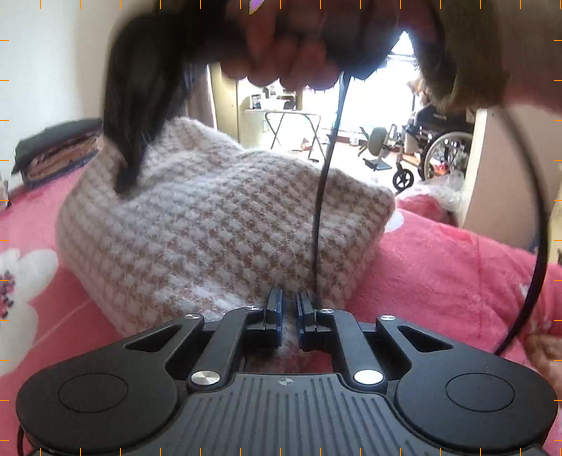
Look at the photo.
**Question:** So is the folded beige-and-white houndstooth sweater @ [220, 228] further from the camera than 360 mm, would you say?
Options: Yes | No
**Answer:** No

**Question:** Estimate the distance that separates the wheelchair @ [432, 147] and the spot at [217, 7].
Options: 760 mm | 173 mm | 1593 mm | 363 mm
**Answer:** 1593 mm

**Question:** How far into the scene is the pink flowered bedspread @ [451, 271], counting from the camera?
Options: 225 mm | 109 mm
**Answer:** 225 mm

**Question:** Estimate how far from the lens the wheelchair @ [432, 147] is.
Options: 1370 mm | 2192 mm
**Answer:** 1370 mm

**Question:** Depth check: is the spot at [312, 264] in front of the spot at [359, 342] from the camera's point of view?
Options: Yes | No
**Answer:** No

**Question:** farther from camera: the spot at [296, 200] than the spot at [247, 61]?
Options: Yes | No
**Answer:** Yes

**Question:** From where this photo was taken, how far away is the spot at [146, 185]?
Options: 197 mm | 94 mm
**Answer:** 197 mm

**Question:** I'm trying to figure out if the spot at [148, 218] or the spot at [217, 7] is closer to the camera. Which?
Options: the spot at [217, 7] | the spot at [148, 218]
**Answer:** the spot at [217, 7]

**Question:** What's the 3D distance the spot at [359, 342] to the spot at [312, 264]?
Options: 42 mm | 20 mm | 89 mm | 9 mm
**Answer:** 89 mm

